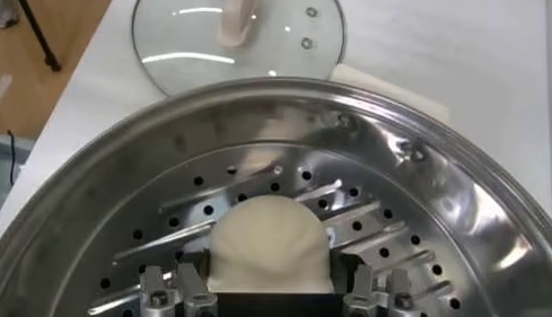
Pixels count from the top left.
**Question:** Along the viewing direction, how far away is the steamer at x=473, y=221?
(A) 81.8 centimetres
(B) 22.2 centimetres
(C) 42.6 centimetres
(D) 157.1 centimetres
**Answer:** B

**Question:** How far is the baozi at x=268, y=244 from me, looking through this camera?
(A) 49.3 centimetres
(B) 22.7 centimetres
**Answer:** B

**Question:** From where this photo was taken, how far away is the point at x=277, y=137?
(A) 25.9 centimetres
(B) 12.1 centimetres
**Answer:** A

